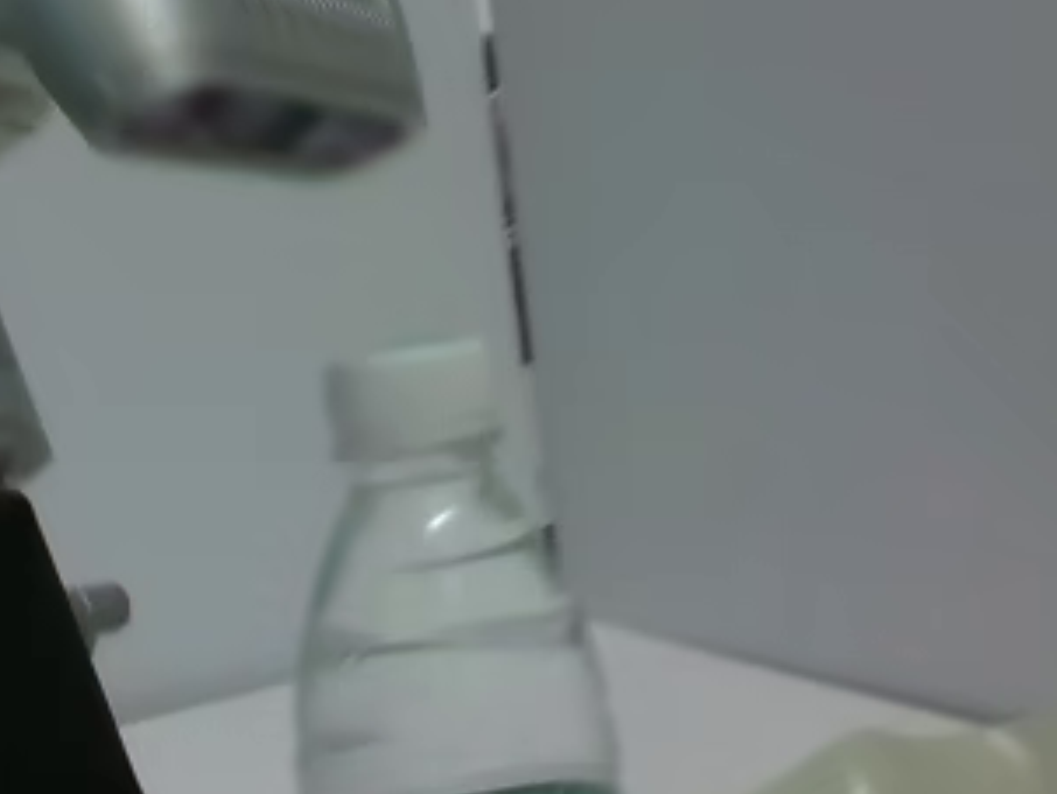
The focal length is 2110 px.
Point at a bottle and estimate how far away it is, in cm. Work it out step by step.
Location: (460, 788)
Endpoints: (300, 737), (602, 703)
Size in pixels = sqrt((602 - 300)^2 + (737 - 703)^2) = 304 px
Physical size: about 5.7 cm
Depth = focal length * physical size / size in pixels = 2110 * 5.7 / 304 = 39.6 cm
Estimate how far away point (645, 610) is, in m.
0.883
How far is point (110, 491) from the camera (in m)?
0.863
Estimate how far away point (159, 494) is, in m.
0.871
